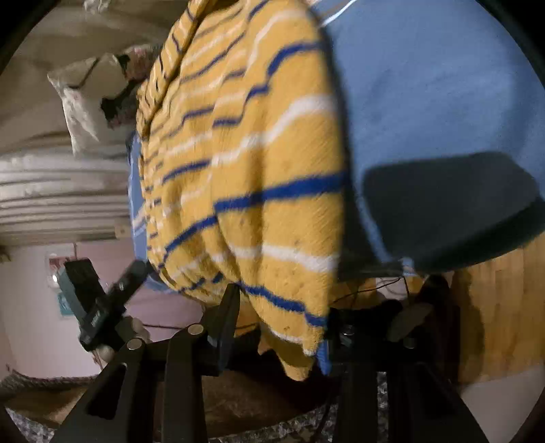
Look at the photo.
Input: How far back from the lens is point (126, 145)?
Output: Its depth is about 61 cm.
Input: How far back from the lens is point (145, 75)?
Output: Its depth is about 35 cm.
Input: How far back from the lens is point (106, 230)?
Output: Its depth is about 129 cm.
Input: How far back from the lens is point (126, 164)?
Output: Its depth is about 62 cm.
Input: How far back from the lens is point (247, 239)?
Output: Its depth is about 9 cm.
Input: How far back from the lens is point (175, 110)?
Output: Its depth is about 17 cm.
